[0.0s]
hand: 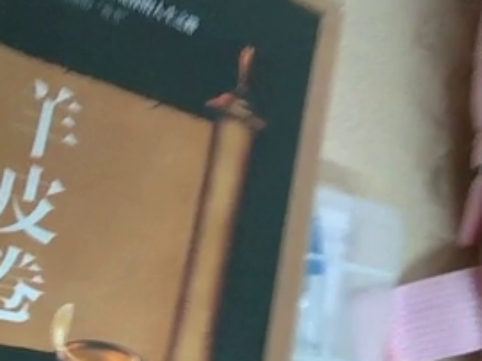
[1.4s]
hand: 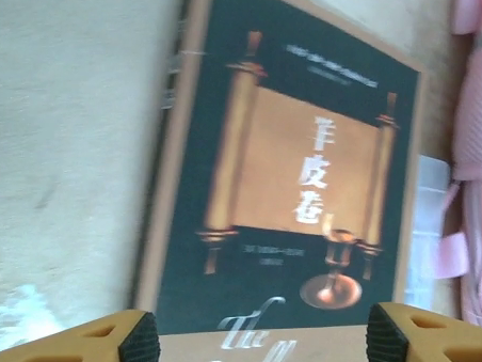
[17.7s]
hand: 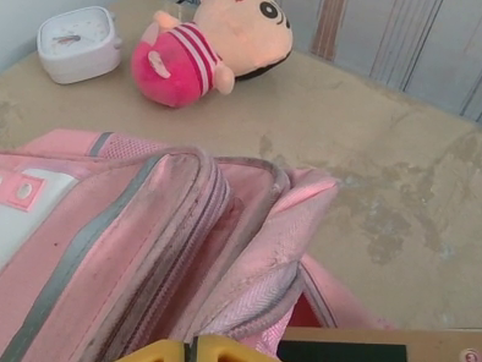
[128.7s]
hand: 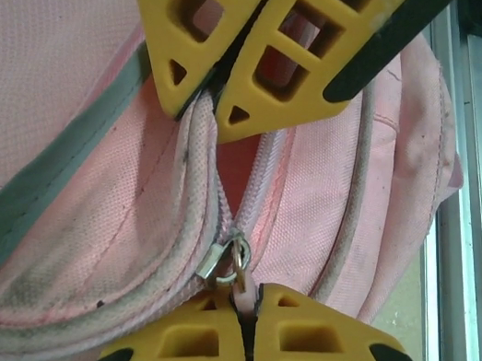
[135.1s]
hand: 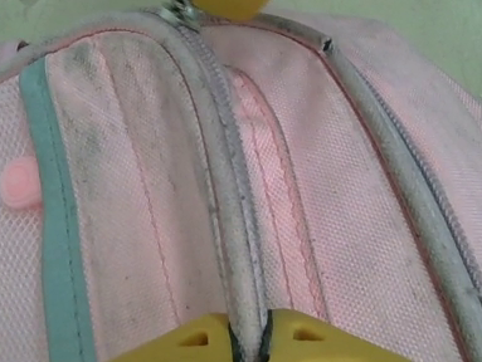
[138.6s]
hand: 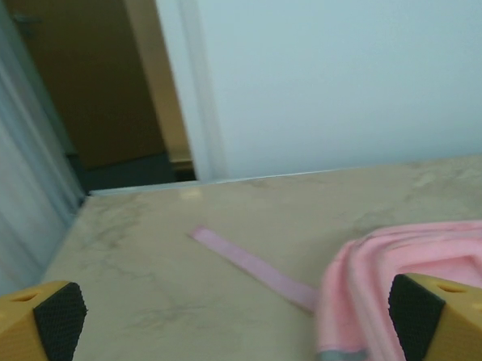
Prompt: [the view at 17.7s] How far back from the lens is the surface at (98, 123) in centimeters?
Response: around 50.6 cm

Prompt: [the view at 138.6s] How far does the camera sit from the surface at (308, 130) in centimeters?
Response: around 59.6 cm

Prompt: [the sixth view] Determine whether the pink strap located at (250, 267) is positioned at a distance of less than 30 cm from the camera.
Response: nope

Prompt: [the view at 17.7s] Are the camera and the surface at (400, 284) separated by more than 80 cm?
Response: nope

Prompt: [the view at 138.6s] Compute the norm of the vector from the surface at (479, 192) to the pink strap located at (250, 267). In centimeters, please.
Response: around 34.9 cm

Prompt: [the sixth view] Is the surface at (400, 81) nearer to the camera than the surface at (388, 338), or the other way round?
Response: the surface at (388, 338)

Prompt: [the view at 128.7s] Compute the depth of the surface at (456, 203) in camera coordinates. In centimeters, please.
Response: around 24.0 cm

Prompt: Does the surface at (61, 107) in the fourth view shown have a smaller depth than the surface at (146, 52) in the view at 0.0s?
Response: yep

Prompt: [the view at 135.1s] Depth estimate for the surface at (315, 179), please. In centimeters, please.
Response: around 11.6 cm

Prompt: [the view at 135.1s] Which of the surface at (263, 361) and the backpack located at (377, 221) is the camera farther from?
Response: the backpack located at (377, 221)

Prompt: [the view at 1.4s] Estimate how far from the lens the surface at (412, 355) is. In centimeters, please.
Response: around 6.8 cm

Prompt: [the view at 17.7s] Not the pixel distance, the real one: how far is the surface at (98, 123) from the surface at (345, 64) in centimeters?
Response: around 35.8 cm

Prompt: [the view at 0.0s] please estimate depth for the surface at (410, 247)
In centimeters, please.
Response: around 23.5 cm

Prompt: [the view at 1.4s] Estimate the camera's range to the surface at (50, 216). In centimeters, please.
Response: around 14.5 cm

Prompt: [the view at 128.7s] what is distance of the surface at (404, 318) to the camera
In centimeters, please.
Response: around 21.1 cm

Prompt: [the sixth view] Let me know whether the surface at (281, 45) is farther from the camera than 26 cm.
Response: yep

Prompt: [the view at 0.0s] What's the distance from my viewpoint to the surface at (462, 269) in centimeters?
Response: around 25.0 cm

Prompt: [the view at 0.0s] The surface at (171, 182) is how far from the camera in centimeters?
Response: around 15.9 cm

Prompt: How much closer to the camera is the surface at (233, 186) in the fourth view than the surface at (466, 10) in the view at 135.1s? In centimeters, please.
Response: 17.9 cm

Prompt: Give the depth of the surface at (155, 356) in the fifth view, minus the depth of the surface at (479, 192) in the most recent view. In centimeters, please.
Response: -38.9 cm

